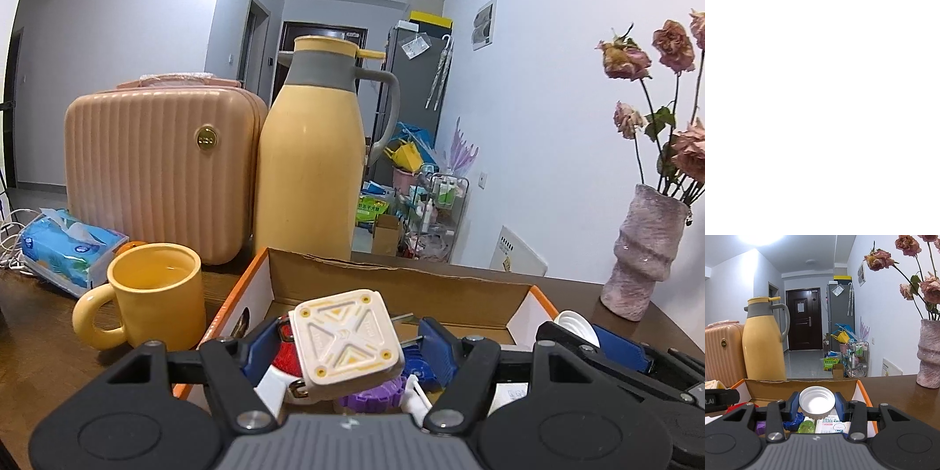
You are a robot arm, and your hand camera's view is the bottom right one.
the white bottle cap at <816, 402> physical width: 0.036m.
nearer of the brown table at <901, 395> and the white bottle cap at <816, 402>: The white bottle cap.
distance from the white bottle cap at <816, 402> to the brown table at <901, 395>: 0.360m.
